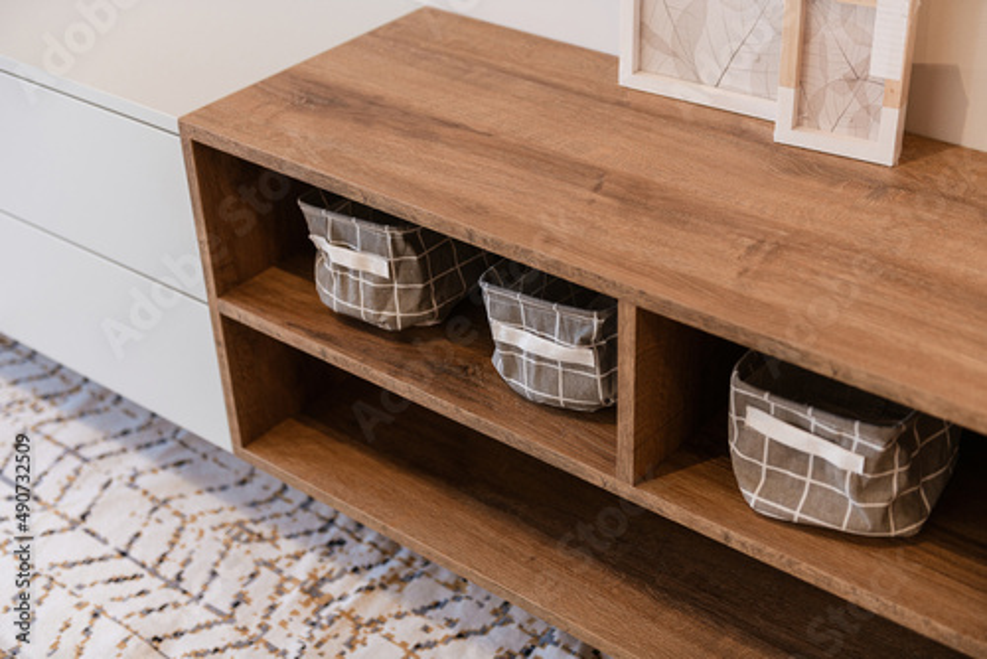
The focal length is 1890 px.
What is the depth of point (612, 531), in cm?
196.7
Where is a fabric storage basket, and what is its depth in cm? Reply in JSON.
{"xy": [834, 452], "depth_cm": 162.4}
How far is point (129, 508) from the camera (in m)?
2.254
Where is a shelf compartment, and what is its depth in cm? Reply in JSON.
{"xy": [425, 367], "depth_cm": 189.6}
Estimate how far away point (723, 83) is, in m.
1.865
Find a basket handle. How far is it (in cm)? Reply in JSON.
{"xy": [804, 440], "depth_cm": 164.0}
